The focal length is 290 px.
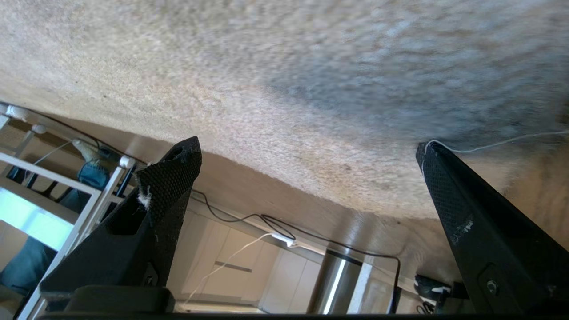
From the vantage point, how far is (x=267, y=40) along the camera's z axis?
113 millimetres

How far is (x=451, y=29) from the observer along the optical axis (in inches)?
3.03

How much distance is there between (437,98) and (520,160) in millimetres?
54

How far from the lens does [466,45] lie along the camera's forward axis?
0.080m

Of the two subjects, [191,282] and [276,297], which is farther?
[276,297]

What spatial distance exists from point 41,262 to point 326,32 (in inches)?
65.09

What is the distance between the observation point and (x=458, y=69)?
0.089m

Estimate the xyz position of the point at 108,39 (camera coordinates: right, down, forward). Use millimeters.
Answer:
(-107, -75, 173)

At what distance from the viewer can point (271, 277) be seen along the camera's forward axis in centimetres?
319.8

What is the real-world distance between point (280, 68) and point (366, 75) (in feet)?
0.127

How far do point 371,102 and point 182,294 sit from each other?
260.2 cm

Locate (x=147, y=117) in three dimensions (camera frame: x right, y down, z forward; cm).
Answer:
(-15.4, -5.2, 32.1)

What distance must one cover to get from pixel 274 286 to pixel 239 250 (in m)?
0.739

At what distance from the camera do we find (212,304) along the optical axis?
2.582 metres

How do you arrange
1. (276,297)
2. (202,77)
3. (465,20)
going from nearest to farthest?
(465,20) < (202,77) < (276,297)

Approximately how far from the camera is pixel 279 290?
10.326 feet

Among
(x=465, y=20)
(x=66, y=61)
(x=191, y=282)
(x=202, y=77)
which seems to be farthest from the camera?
(x=191, y=282)

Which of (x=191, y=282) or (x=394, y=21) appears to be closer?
(x=394, y=21)

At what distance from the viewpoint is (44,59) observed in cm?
27.5

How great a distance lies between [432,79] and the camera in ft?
0.318

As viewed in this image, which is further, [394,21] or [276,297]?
[276,297]

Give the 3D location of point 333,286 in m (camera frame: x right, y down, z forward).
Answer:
(0.225, 0.574, 1.356)
